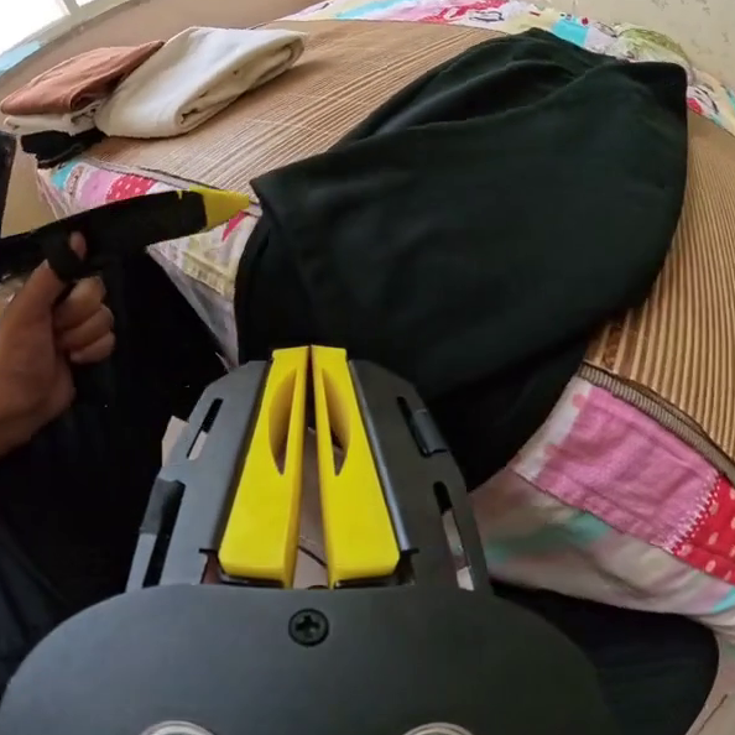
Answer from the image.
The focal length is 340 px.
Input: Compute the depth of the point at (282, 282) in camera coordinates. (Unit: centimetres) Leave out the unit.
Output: 23.7
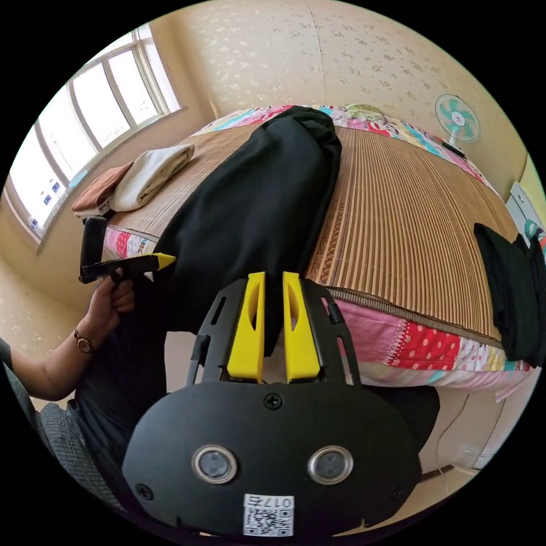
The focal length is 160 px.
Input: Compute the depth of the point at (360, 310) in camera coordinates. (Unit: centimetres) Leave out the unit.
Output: 15.4
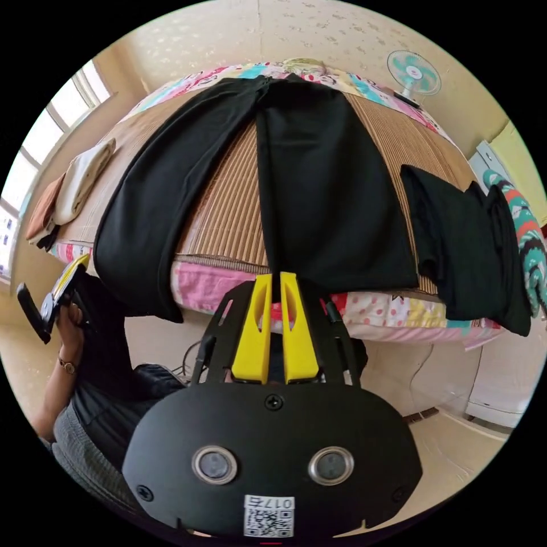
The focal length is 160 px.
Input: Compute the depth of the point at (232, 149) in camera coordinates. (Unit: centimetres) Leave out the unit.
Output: 24.4
